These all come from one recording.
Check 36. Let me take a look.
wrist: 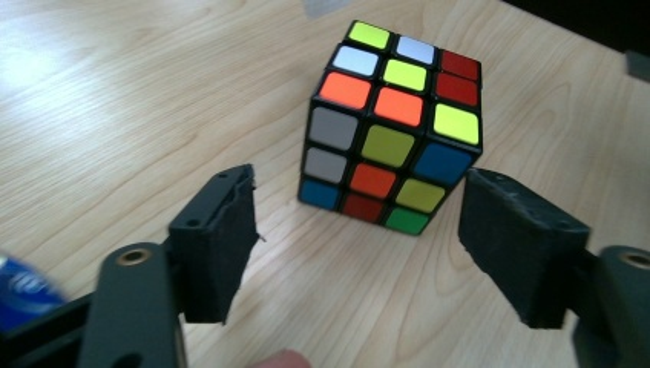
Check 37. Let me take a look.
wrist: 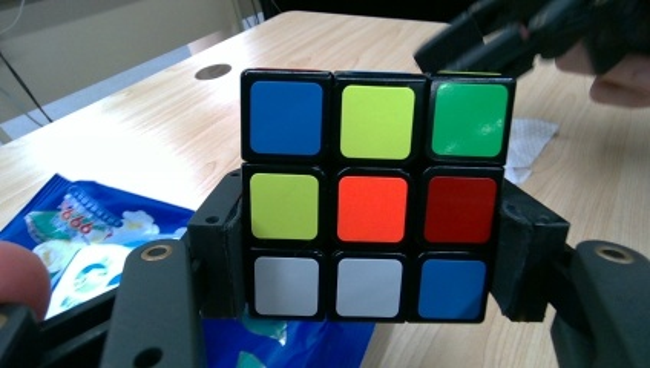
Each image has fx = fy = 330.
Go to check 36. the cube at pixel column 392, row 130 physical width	5.4 cm
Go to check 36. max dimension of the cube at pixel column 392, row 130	7.8 cm
